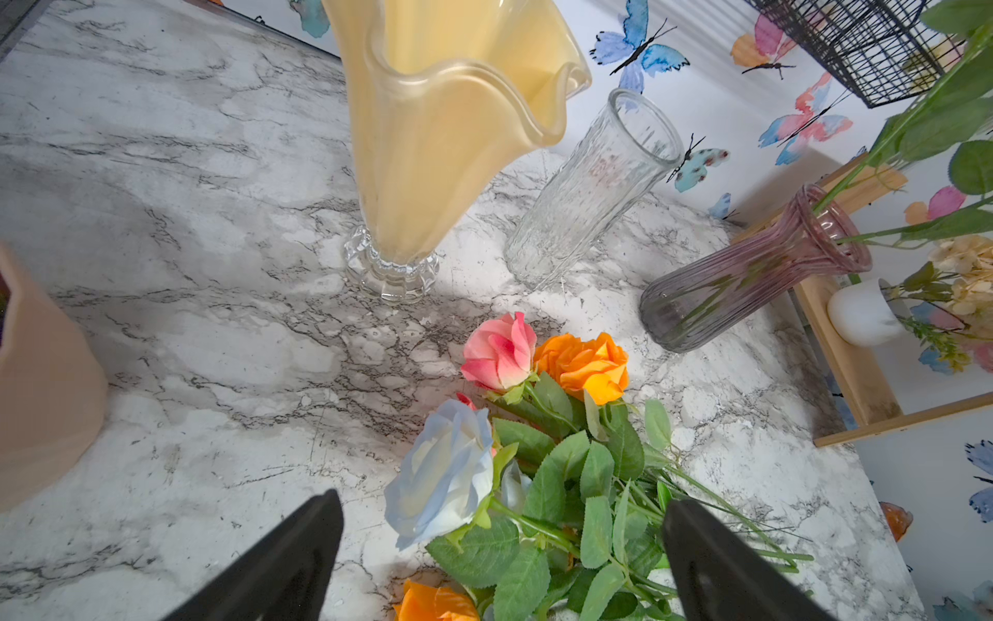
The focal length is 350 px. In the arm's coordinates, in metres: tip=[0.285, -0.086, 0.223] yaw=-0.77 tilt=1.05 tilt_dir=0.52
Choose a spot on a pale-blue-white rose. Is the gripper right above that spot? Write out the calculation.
Pale-blue-white rose: at (440, 468)
Spot straight below the gripper: (410, 520)
Gap right in the image ~ 0.012 m
Gap up in the image ~ 0.023 m
Image right, in the arm's axes = (cos(yaw), sin(yaw)) = (cos(-0.77), sin(-0.77)) = (0.718, -0.696)
Image up, in the arm's axes = (-sin(yaw), cos(yaw)) = (0.696, 0.718)
Move = gap right * image right + gap up * image up = 0.012 * (0.718, -0.696) + 0.023 * (0.696, 0.718) = (0.025, 0.008) m
Goal = tip + move = (0.285, -0.086) + (0.025, 0.008) = (0.310, -0.078) m
Length of the move = sqrt(0.025**2 + 0.008**2) = 0.026 m
Lined up (within 0.02 m)? 0.026 >= 0.02, so no
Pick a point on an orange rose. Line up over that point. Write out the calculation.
Orange rose: at (586, 365)
Spot straight below the gripper: (410, 520)
Gap right in the image ~ 0.132 m
Gap up in the image ~ 0.105 m
Image right, in the arm's axes = (cos(yaw), sin(yaw)) = (cos(-0.77), sin(-0.77)) = (0.718, -0.696)
Image up, in the arm's axes = (-sin(yaw), cos(yaw)) = (0.696, 0.718)
Move = gap right * image right + gap up * image up = 0.132 * (0.718, -0.696) + 0.105 * (0.696, 0.718) = (0.168, -0.016) m
Goal = tip + move = (0.285, -0.086) + (0.168, -0.016) = (0.453, -0.102) m
Length of the move = sqrt(0.168**2 + (-0.016)**2) = 0.169 m
Lined up before moving (within 0.02 m)? 0.169 >= 0.02, so no
